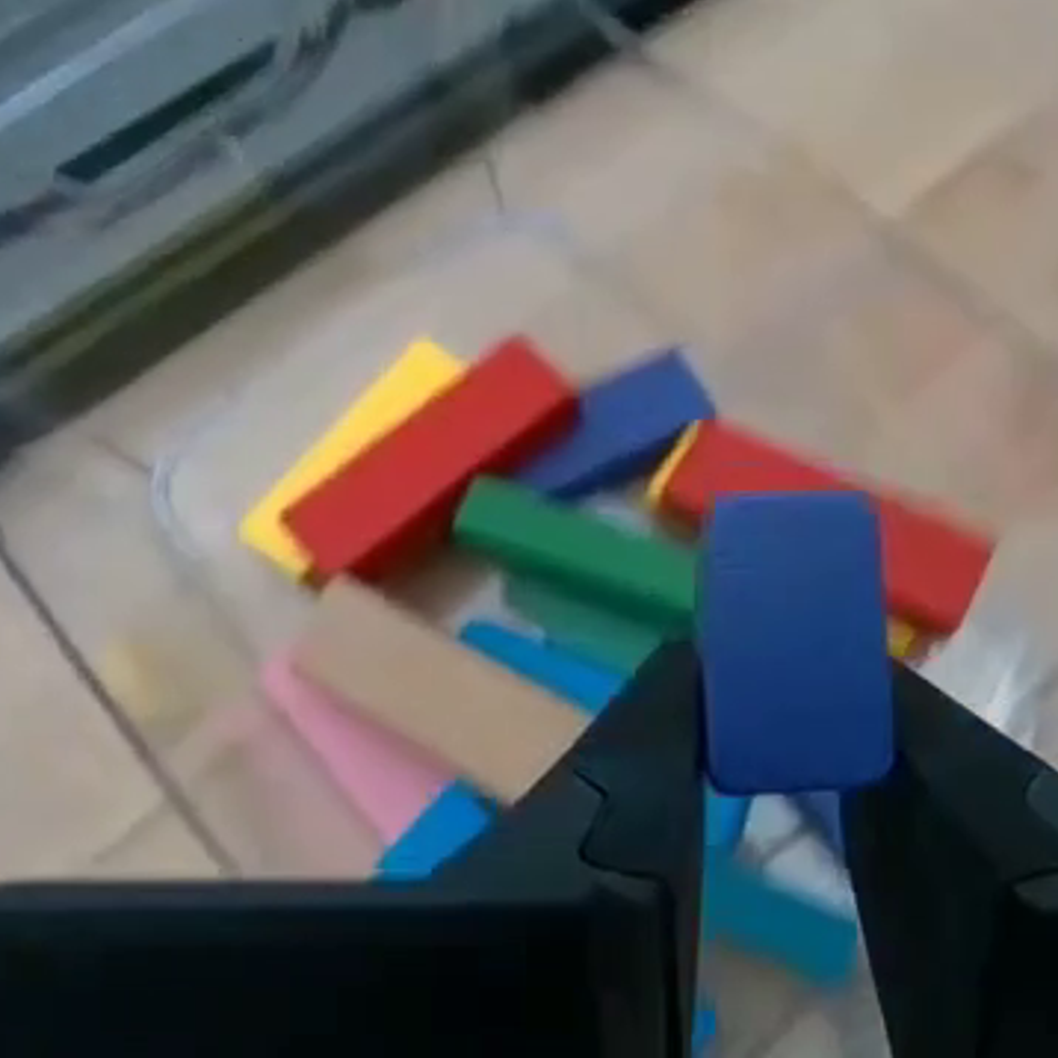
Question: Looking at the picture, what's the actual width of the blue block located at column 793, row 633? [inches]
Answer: Approximately 0.6 inches.

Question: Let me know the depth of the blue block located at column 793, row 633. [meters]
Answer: Approximately 0.077 meters.

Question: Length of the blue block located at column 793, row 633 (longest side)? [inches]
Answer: Approximately 0.9 inches.

